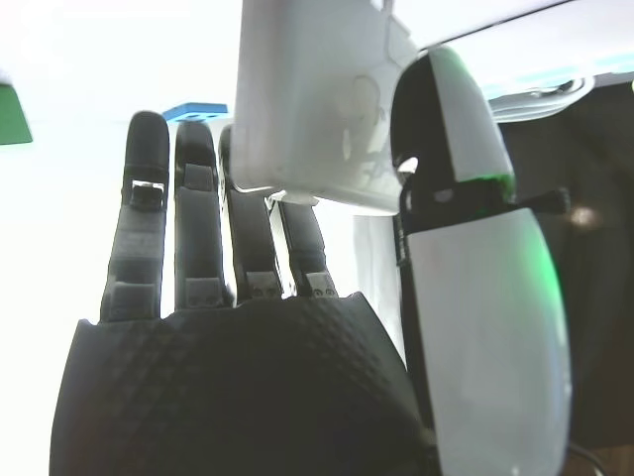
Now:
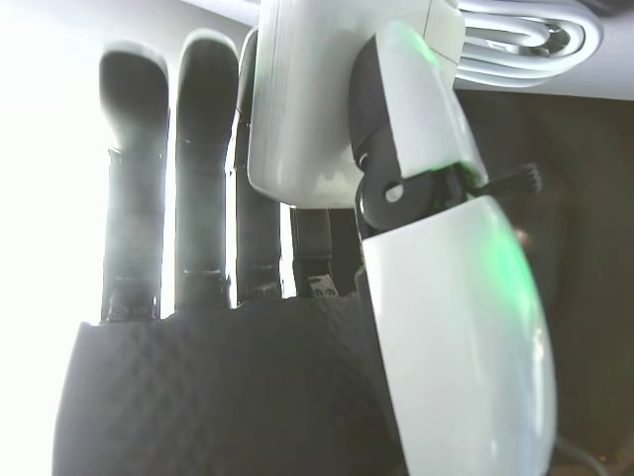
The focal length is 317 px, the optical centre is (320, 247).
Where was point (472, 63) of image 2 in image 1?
[509, 111]
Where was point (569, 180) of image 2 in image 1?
[610, 158]
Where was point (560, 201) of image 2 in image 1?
[608, 178]
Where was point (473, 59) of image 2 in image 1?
[509, 108]
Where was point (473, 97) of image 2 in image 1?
hidden
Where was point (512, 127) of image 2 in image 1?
[545, 126]
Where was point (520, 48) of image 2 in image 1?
[541, 93]
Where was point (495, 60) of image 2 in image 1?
[525, 105]
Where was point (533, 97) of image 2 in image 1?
hidden
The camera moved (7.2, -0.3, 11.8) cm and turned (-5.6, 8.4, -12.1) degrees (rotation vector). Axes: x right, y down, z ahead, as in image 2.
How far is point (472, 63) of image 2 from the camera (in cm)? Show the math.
Same point in image 1: (509, 111)
Lens distortion: too large to triangulate
Estimated depth ~ 22.4 cm
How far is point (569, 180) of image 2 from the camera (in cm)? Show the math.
Same point in image 1: (610, 158)
Lens distortion: too large to triangulate
Estimated depth ~ 53.2 cm
